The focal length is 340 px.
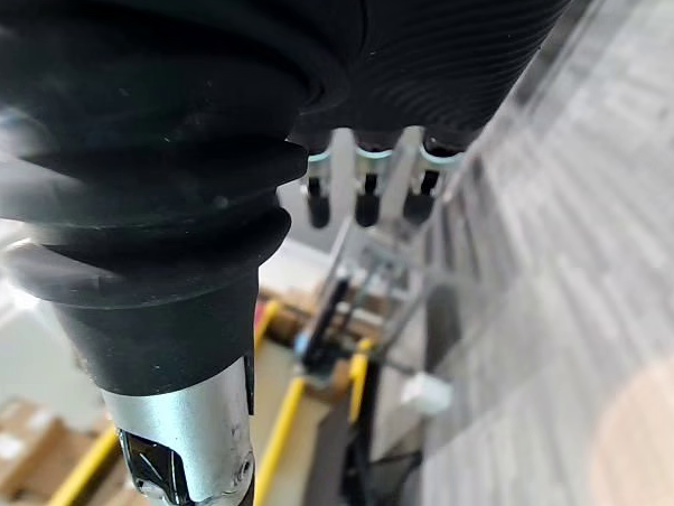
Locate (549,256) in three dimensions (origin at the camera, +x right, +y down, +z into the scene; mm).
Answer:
(706, 14, 1161)

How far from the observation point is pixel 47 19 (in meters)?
0.036

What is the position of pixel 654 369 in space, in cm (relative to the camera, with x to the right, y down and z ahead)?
(65.6, 24.3, 71.2)

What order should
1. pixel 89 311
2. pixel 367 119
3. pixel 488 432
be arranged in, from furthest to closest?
1. pixel 488 432
2. pixel 367 119
3. pixel 89 311

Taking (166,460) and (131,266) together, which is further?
(166,460)

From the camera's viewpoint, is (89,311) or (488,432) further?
(488,432)

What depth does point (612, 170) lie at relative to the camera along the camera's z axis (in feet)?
3.403

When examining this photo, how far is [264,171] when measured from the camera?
6.4 centimetres

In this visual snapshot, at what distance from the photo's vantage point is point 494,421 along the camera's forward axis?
109.5 cm

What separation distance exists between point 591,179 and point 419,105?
129.8 centimetres

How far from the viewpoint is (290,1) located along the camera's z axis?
50mm

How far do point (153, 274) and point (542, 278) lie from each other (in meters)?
1.304

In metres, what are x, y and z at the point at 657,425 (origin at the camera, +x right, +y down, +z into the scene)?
(0.622, 0.336, 0.660)

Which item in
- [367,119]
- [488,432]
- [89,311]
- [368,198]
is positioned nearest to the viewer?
[89,311]

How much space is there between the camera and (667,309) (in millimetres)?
737

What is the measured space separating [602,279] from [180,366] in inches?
43.74

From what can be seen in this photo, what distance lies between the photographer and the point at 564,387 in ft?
2.946

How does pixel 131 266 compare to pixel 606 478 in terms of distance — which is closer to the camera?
pixel 131 266

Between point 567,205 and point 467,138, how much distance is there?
4.258 ft

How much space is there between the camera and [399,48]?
71 mm

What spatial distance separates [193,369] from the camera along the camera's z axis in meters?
0.102

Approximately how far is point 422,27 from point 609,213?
119.1 cm

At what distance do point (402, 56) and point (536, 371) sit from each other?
1.164 metres
